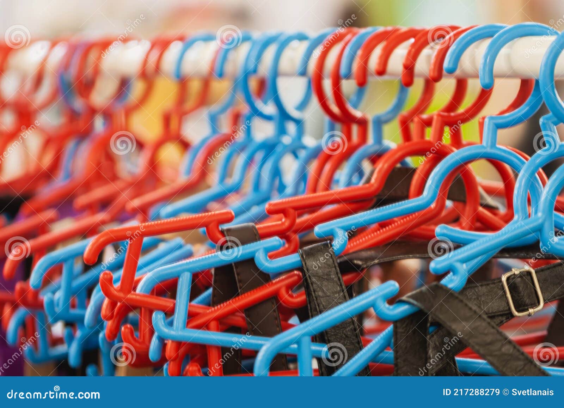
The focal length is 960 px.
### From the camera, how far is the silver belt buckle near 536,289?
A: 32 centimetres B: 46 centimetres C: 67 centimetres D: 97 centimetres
C

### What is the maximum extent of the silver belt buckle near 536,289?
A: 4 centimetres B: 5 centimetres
A

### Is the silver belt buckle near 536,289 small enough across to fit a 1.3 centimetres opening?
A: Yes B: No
B

